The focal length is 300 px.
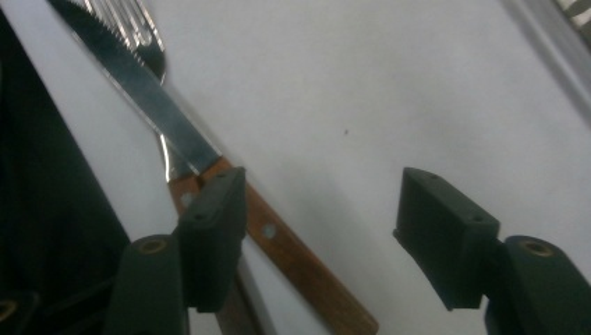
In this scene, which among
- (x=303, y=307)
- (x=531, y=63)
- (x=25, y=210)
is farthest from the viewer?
(x=25, y=210)

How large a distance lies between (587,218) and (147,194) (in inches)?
8.30

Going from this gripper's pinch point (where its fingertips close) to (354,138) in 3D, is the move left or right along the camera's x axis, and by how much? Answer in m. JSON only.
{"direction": "right", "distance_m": 0.020}

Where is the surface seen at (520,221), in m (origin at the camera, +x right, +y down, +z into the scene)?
(0.109, 0.026, 0.146)

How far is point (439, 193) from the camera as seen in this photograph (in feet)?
0.268

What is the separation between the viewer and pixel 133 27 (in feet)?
0.472

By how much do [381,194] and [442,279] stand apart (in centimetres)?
6.7

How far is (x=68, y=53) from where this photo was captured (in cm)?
14.0

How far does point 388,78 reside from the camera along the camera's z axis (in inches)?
5.91

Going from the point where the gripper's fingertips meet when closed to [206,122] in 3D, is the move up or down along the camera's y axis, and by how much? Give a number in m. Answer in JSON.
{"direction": "up", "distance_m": 0.028}

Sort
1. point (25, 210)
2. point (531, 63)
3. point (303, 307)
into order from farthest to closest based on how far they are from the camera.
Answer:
point (25, 210)
point (531, 63)
point (303, 307)

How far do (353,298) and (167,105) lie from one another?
0.121 meters

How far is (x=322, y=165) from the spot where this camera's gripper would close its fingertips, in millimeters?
31

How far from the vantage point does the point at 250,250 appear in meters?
0.135

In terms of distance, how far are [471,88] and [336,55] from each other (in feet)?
0.232

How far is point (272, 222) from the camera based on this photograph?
0.132 m

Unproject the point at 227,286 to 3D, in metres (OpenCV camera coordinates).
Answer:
(-0.017, 0.030, 0.077)

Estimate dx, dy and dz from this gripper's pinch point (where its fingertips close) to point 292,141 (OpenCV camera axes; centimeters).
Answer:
(-1.0, -1.9, 3.0)

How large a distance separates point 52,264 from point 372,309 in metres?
0.213

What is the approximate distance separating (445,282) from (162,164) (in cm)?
11.9

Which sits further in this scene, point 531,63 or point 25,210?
point 25,210

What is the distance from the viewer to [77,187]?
0.195m

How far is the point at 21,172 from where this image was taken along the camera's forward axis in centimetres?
19.0

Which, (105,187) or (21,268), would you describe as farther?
(21,268)

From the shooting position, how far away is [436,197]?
3.14 inches

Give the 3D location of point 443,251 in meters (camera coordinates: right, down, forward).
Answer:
(0.038, 0.021, 0.076)
